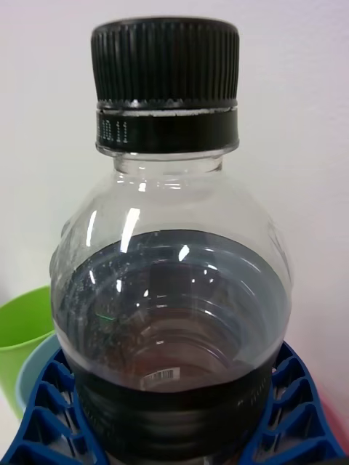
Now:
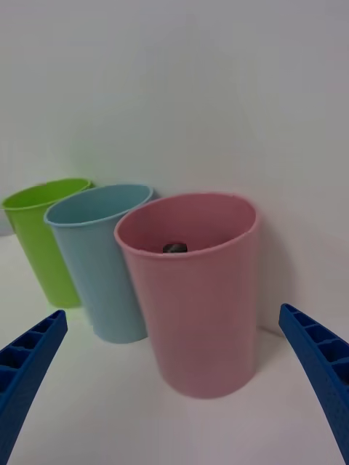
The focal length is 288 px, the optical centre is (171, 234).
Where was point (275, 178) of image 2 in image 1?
out of view
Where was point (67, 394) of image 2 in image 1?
out of view
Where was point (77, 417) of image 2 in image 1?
out of view
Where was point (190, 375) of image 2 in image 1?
out of view
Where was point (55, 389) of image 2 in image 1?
out of view
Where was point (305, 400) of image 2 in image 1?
out of view
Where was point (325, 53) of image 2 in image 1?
out of view
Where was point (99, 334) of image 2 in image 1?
out of view
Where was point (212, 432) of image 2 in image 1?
out of view
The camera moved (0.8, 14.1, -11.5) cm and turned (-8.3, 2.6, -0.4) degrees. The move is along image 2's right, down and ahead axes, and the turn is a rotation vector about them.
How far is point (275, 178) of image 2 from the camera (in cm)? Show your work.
In image 1: out of view, so can't triangulate
Estimated depth ~ 33.4 cm
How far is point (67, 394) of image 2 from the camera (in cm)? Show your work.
In image 1: out of view, so can't triangulate
Estimated depth ~ 38.9 cm
